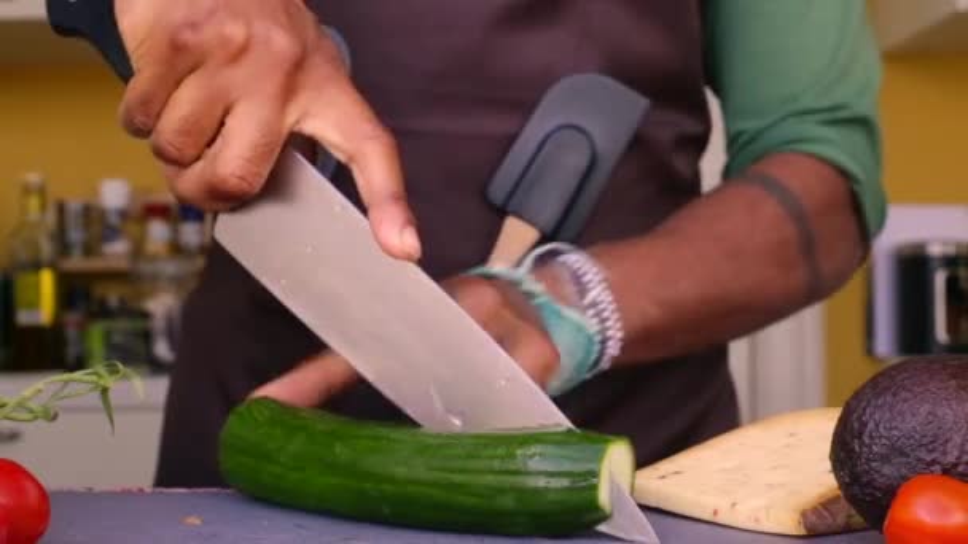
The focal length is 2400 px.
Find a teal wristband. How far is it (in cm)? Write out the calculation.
Location: (559, 330)
Opposite edges: (510, 269), (591, 374)
Apparent size = sqrt((591 - 510)**2 + (374 - 269)**2) = 133 px
Actual size ~ 6.7 cm
Depth = focal length * actual size / apparent size = 2400 * 6.7 / 133 = 120.9 cm
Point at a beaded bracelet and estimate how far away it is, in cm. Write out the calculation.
Location: (586, 295)
Opposite edges: (554, 242), (620, 352)
Apparent size = sqrt((620 - 554)**2 + (352 - 242)**2) = 128 px
Actual size ~ 6.6 cm
Depth = focal length * actual size / apparent size = 2400 * 6.6 / 128 = 123.8 cm
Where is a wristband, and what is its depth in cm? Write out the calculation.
Location: (570, 323)
Opposite edges: (537, 248), (601, 371)
Apparent size = sqrt((601 - 537)**2 + (371 - 248)**2) = 139 px
Actual size ~ 7.1 cm
Depth = focal length * actual size / apparent size = 2400 * 7.1 / 139 = 122.6 cm
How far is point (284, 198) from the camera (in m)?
1.16
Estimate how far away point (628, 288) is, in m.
1.26
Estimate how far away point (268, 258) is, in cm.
119.4
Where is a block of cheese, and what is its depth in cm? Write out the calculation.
Location: (757, 477)
Opposite edges: (636, 484), (833, 476)
Apparent size = sqrt((833 - 636)**2 + (484 - 476)**2) = 197 px
Actual size ~ 9.7 cm
Depth = focal length * actual size / apparent size = 2400 * 9.7 / 197 = 118.2 cm
